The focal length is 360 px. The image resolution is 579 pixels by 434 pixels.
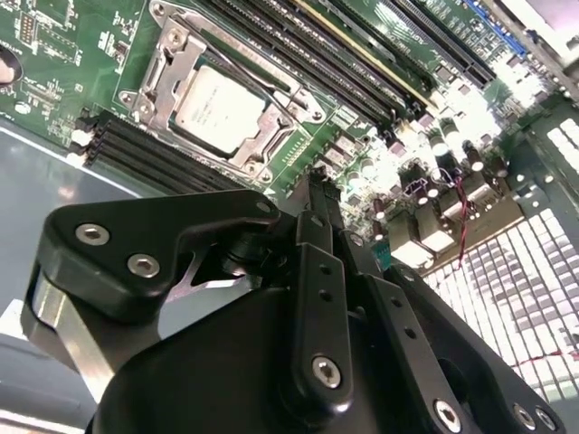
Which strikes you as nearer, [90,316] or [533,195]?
[90,316]

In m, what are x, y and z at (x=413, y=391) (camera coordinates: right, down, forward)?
(0.023, 0.033, 0.066)

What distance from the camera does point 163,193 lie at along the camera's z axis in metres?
0.253

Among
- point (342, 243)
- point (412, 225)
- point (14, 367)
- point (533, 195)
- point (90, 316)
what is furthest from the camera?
point (412, 225)

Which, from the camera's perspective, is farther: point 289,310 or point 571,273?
point 571,273

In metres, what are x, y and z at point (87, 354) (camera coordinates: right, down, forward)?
(-0.038, 0.026, 0.067)

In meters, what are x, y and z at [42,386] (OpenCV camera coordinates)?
(-0.111, 0.078, 0.160)

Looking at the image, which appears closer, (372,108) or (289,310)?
(289,310)

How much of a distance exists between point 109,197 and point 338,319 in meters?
0.208

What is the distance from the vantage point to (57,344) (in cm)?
7.7

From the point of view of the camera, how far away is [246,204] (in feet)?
0.356

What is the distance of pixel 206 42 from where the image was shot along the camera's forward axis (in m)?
0.173

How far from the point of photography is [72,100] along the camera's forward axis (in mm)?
209

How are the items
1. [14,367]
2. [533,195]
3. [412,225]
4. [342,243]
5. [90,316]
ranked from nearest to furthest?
[90,316] → [342,243] → [14,367] → [533,195] → [412,225]

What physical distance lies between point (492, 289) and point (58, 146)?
279 mm

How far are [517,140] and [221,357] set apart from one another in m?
0.207

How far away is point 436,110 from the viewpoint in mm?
162

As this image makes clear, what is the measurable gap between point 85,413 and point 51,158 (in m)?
0.156

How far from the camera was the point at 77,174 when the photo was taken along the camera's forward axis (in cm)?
23.2

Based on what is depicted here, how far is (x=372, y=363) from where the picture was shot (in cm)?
7.9

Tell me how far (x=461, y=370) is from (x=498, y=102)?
0.153 metres

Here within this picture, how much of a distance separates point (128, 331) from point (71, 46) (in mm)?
182

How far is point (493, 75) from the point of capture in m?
0.167
